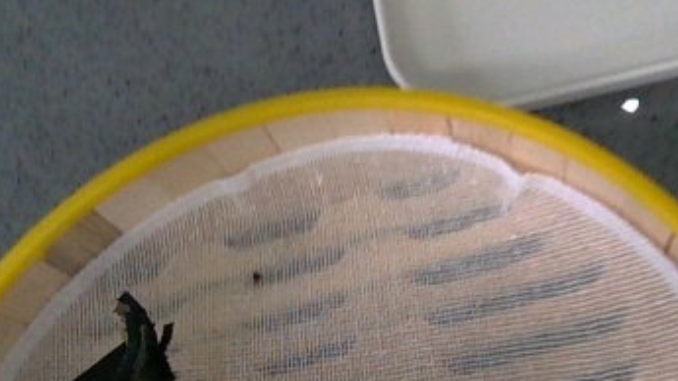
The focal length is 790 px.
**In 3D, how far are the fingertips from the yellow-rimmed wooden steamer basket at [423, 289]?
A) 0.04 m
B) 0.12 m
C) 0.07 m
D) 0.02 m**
B

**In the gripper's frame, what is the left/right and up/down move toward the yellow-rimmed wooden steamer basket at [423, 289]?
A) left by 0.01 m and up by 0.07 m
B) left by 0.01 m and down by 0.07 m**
B

